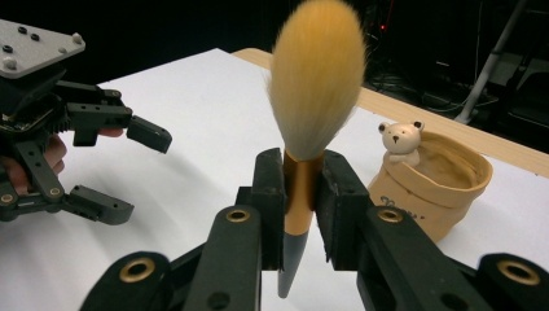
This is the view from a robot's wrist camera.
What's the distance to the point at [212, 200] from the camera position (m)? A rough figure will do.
0.30m
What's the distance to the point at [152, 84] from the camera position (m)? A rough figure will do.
0.50m
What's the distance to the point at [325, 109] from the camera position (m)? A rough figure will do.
0.07m
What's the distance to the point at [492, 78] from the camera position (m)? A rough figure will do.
1.36m
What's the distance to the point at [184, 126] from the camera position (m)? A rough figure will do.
0.40m
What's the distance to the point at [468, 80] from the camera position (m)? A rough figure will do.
1.72m
